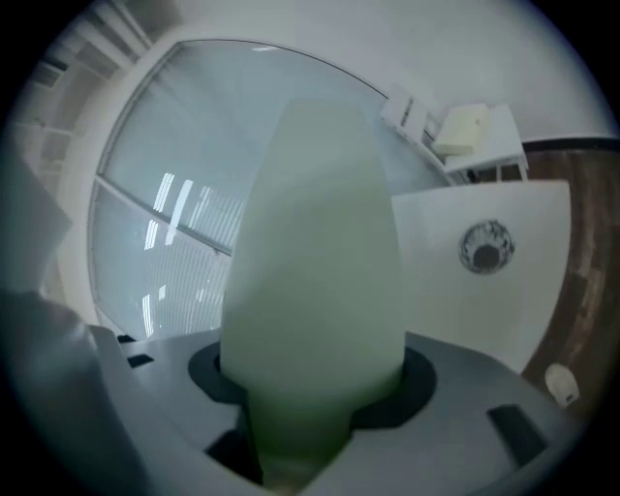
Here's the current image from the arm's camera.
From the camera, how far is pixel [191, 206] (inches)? 20.8 in.
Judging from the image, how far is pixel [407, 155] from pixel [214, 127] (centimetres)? 93.0 cm.
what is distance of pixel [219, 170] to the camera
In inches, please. 20.3 in.
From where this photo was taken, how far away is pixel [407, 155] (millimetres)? 597 mm.
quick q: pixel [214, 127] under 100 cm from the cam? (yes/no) Yes.
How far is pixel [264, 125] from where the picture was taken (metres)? 0.498 m.
